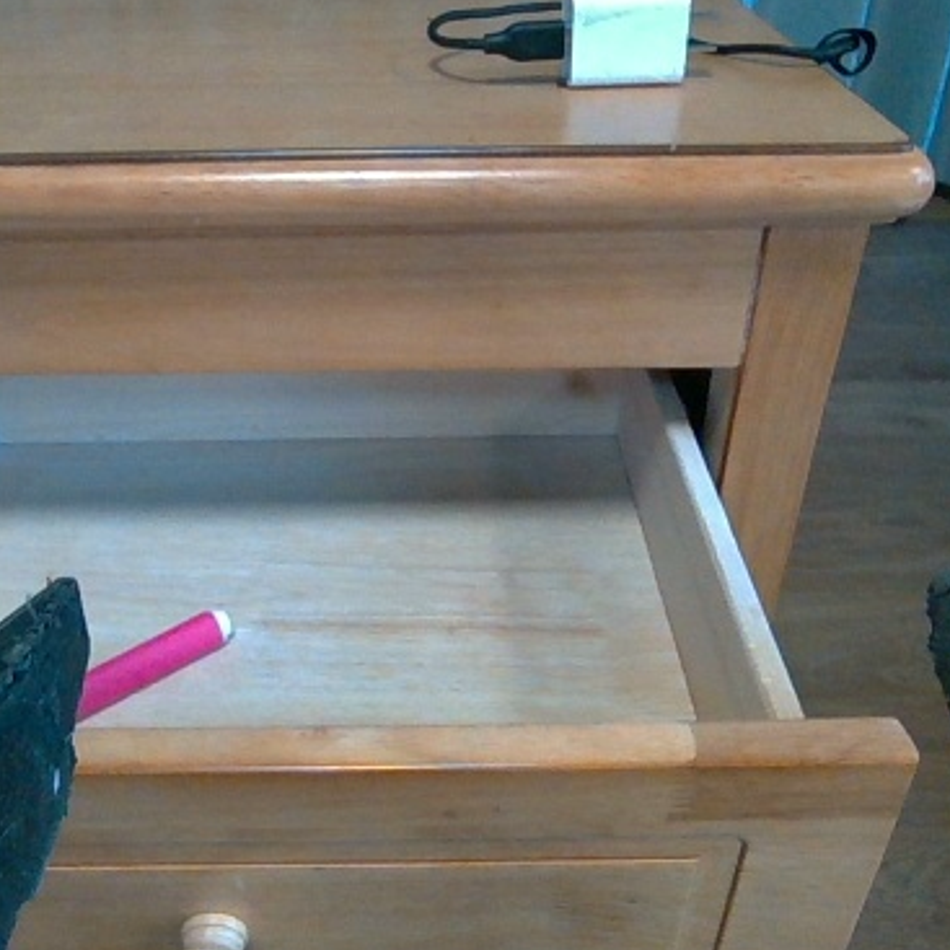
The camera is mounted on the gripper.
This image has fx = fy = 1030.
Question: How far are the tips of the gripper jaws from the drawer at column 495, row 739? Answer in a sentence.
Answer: From the end effector fingertips to the drawer at column 495, row 739 it is 171 mm.

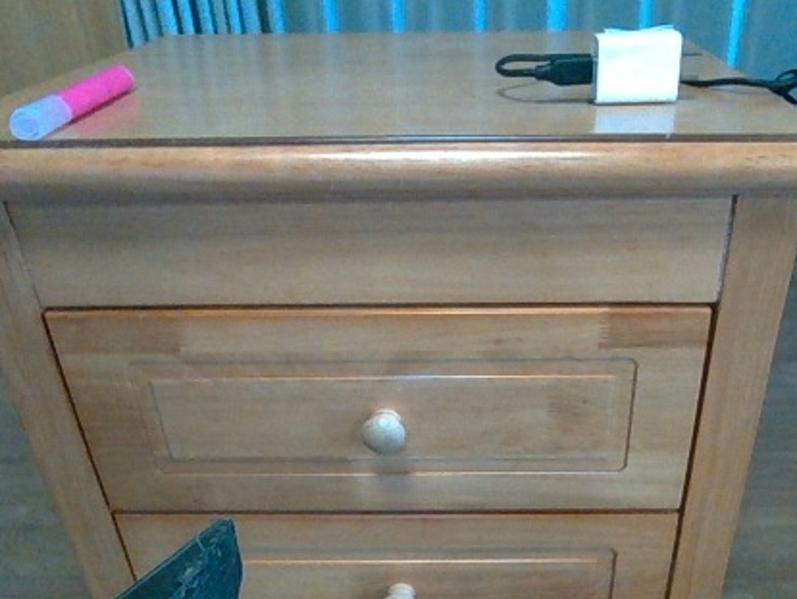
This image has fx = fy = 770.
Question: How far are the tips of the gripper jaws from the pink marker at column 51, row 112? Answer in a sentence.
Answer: From the end effector fingertips to the pink marker at column 51, row 112 it is 391 mm.

